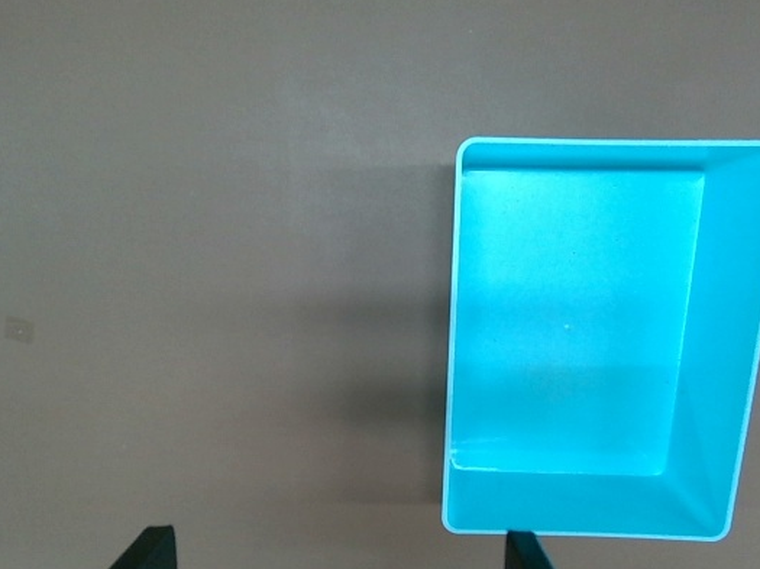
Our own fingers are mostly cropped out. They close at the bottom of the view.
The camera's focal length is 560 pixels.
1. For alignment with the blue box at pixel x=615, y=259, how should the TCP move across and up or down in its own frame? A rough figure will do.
Move 23 centimetres to the right and 9 centimetres up.
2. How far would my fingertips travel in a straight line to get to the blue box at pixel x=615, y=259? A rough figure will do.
I'd put it at 44 centimetres.
